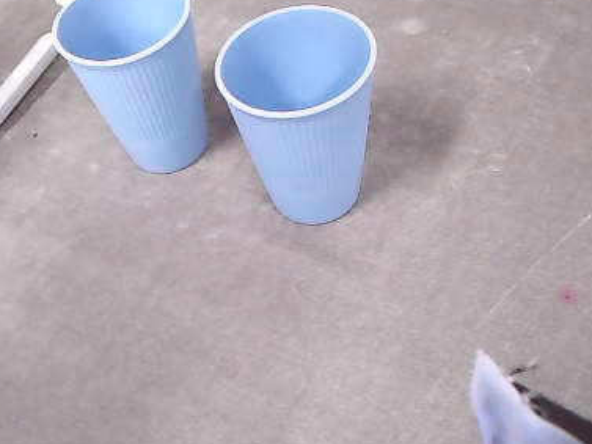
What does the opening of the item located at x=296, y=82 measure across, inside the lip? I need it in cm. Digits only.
7.5

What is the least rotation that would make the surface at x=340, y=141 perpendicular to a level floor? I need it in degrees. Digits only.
7

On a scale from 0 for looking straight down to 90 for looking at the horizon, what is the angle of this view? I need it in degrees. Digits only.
36

